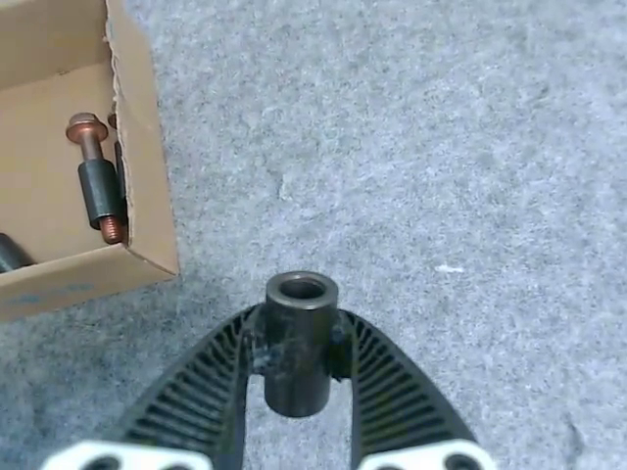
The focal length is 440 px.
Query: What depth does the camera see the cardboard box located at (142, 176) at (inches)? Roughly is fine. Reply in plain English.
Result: Measured from the camera, the cardboard box located at (142, 176) is 8 inches away.
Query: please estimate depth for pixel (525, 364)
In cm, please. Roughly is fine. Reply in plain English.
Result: The z-distance from the camera to pixel (525, 364) is 19 centimeters.
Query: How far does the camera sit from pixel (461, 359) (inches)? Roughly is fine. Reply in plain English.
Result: Pixel (461, 359) is at a depth of 8 inches.
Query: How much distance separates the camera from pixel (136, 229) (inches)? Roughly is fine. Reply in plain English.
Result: The depth of pixel (136, 229) is 7 inches.
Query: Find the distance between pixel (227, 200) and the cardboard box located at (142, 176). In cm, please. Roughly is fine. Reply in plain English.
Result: The distance separating pixel (227, 200) and the cardboard box located at (142, 176) is roughly 4 centimeters.
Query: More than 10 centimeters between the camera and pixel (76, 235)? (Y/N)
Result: Y
